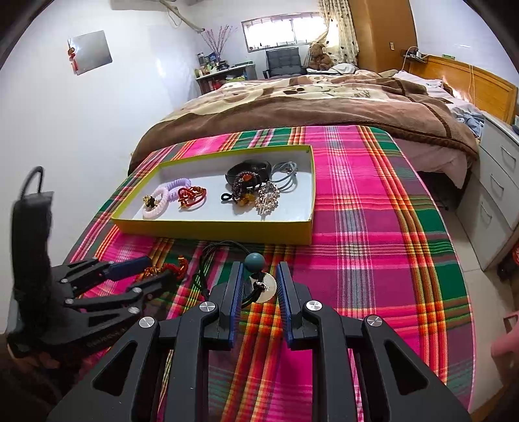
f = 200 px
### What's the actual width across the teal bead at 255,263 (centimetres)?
Measured across, the teal bead at 255,263 comes to 1.3 cm.

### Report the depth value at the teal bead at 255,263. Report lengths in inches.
The depth of the teal bead at 255,263 is 4.8 in.

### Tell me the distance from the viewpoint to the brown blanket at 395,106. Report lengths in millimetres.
The distance from the camera to the brown blanket at 395,106 is 596 mm.

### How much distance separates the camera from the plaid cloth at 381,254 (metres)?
Looking through the camera, the plaid cloth at 381,254 is about 0.160 m away.

